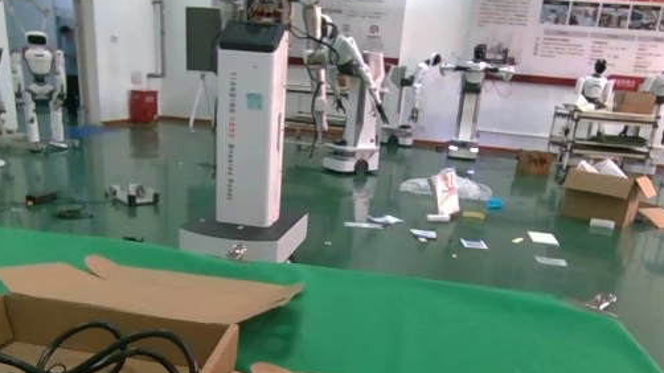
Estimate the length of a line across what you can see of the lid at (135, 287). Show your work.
Actual span ≈ 30.6 cm
Edge pixels: (0, 268), (273, 307)
Apparent span = sqrt((273 - 0)^2 + (307 - 268)^2) = 276 px
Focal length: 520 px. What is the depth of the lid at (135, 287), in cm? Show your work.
Depth = focal length * actual span / apparent span = 520 * 30.6 / 276 = 57.7 cm
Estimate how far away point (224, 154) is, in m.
2.547
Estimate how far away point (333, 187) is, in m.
4.802
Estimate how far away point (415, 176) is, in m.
5.548
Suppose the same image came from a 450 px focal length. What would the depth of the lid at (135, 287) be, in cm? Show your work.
Depth = focal length * actual span / apparent span = 450 * 30.6 / 276 = 49.9 cm
